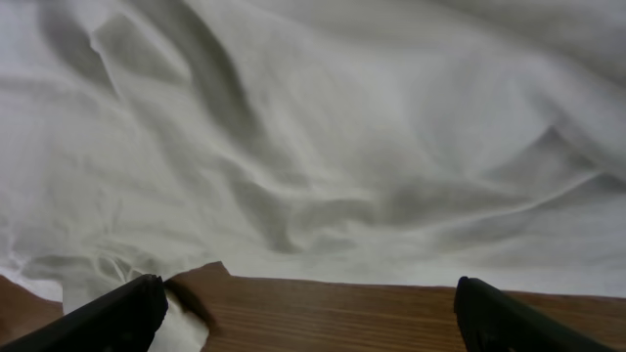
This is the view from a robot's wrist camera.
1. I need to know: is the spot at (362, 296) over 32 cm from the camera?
nope
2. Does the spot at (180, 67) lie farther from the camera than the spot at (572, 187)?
yep
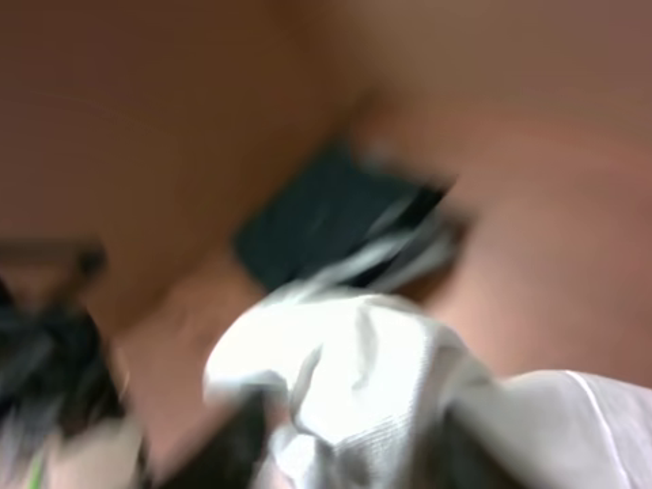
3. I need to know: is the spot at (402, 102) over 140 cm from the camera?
nope
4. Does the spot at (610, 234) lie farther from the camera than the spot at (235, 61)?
nope
